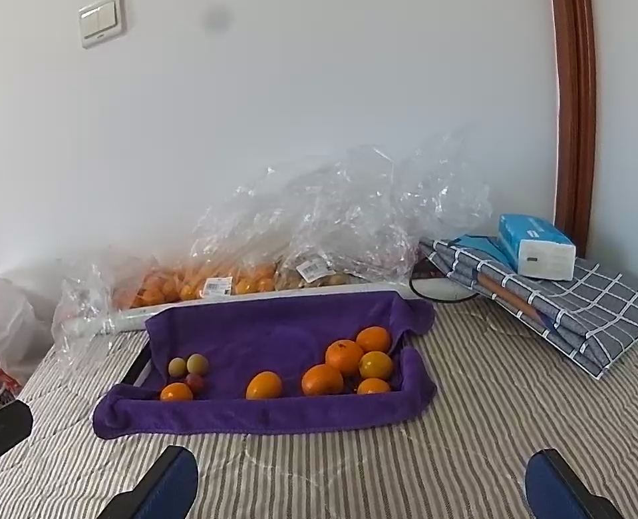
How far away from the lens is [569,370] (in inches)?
15.28

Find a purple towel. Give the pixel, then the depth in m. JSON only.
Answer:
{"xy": [260, 415], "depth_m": 0.368}

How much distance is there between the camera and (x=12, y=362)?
0.621 metres

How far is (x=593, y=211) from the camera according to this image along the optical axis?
25.17 inches

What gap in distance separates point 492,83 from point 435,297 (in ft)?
1.310

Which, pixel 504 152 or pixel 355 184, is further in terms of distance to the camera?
pixel 504 152

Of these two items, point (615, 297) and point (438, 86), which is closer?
point (615, 297)

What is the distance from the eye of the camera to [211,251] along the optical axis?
69.4 cm

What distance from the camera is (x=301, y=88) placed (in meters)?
0.636

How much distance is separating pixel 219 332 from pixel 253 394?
0.172m

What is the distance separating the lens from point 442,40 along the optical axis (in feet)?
1.978

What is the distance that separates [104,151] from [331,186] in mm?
418

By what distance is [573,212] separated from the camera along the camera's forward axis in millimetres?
673

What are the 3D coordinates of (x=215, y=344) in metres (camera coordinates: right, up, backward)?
(-0.139, -0.109, -0.530)

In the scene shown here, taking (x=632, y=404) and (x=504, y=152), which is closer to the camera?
(x=632, y=404)

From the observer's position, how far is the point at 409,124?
659 mm

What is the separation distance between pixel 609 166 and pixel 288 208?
0.559 metres

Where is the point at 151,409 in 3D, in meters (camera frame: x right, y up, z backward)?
(-0.180, -0.149, -0.385)

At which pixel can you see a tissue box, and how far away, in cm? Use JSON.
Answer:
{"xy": [537, 246], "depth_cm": 51.2}
